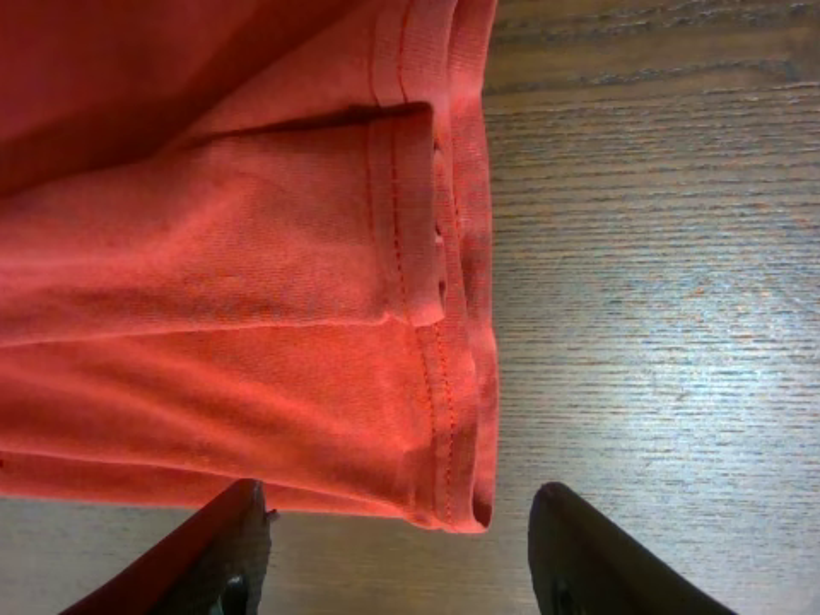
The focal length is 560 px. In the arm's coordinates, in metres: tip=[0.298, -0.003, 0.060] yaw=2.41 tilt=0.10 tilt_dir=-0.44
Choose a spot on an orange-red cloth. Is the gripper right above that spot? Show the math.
Orange-red cloth: pixel (173, 195)
Where the gripper would land: (421, 336)
Offset right in the image ≈ -0.057 m
Offset up in the image ≈ 0.040 m
Image right, in the arm's axes = (cos(yaw), sin(yaw)) = (cos(2.41), sin(2.41)) = (-0.744, 0.668)
Image up, in the arm's axes = (-sin(yaw), cos(yaw)) = (-0.668, -0.744)
Move = offset right × image right + offset up × image up = -0.057 × (-0.744, 0.668) + 0.040 × (-0.668, -0.744) = (0.016, -0.068) m
New position = tip + move = (0.298, -0.003) + (0.016, -0.068) = (0.314, -0.071) m
Distance to move = √(0.016² + (-0.068)²) = 0.070 m
Lined up (within 0.02 m)? 0.070 ≥ 0.02, so no
